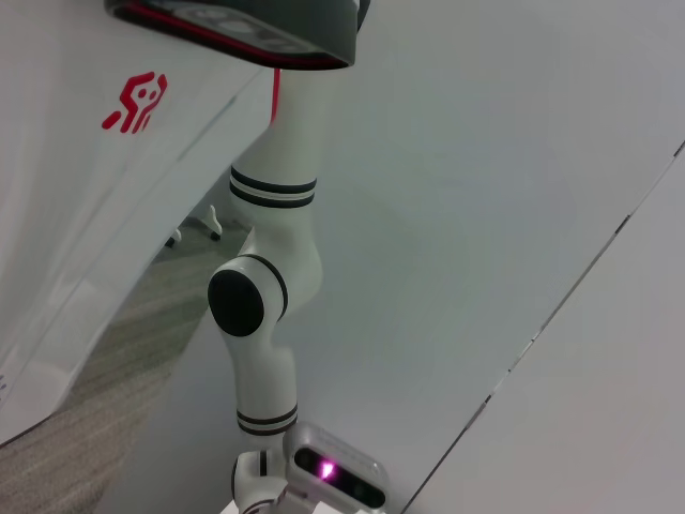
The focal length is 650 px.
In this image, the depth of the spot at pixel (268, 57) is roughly 295 mm.
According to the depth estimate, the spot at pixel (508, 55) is 773 mm from the camera.
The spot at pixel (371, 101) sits 829 mm from the camera.
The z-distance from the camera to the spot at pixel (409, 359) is 880 mm.
